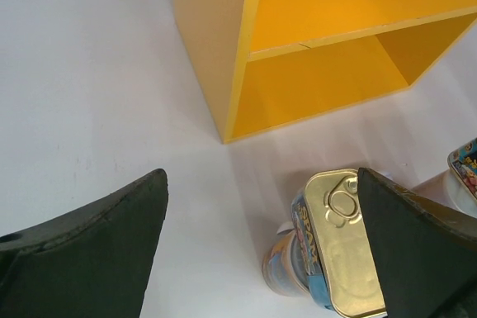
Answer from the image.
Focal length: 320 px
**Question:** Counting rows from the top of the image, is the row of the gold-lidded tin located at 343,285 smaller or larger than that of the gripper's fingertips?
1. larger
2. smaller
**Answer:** 1

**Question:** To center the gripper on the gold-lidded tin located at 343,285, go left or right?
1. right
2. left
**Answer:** 1

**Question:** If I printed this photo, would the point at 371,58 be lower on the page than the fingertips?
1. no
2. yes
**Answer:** 1

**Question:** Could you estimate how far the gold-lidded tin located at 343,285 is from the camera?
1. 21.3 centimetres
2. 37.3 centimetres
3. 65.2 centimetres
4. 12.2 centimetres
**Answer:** 1

